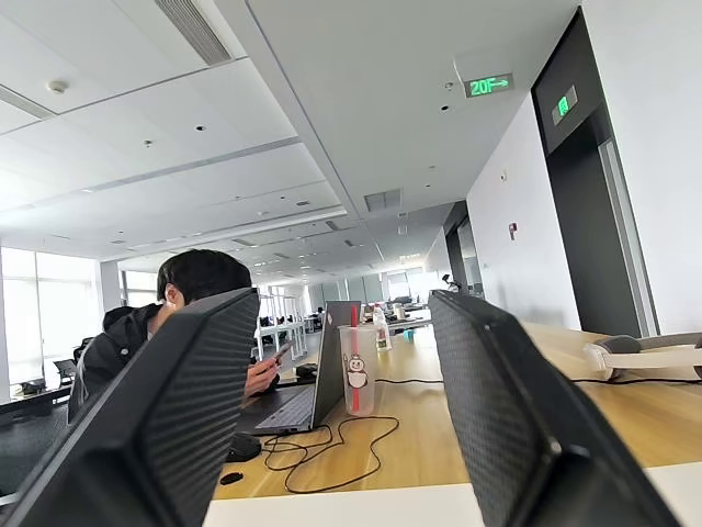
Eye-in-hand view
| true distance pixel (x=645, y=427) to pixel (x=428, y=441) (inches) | 11.0 |
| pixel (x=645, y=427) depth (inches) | 16.9 |
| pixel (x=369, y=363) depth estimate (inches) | 24.9 |
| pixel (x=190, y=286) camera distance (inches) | 32.2 |
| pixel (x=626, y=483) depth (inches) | 1.7 |
